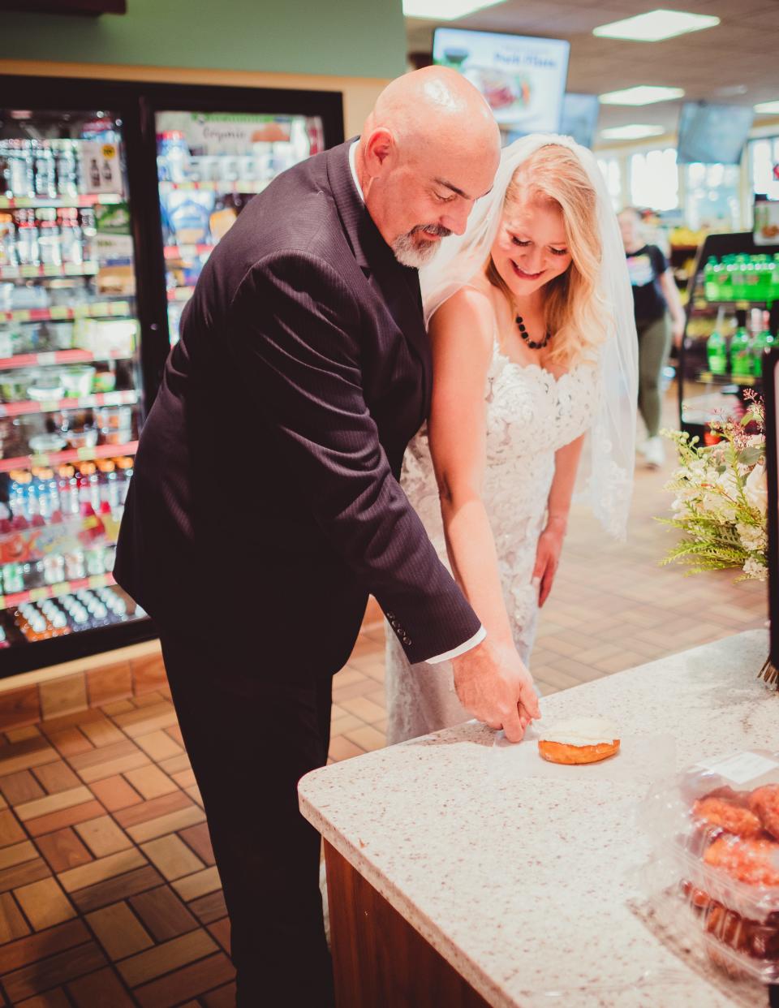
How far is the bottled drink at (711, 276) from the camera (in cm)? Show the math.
Endpoints: (710, 257), (713, 302)
Actual size ~ 30.0 cm
Size in the image = sqrt((713 - 710)**2 + (302 - 257)**2) = 45 px
Focal length ~ 950 px
Depth = focal length * actual size / size in the image = 950 * 30.0 / 45 = 633.3 cm
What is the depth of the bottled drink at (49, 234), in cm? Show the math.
Endpoints: (46, 208), (51, 267)
Actual size ~ 22.7 cm
Size in the image = sqrt((51 - 46)**2 + (267 - 208)**2) = 59 px
Depth = focal length * actual size / size in the image = 950 * 22.7 / 59 = 365.5 cm
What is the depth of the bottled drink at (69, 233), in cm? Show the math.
Endpoints: (69, 208), (75, 266)
Actual size ~ 22.6 cm
Size in the image = sqrt((75 - 69)**2 + (266 - 208)**2) = 58 px
Depth = focal length * actual size / size in the image = 950 * 22.6 / 58 = 370.2 cm
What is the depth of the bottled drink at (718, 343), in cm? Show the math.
Endpoints: (716, 318), (720, 376)
Actual size ~ 39.3 cm
Size in the image = sqrt((720 - 716)**2 + (376 - 318)**2) = 58 px
Depth = focal length * actual size / size in the image = 950 * 39.3 / 58 = 643.7 cm
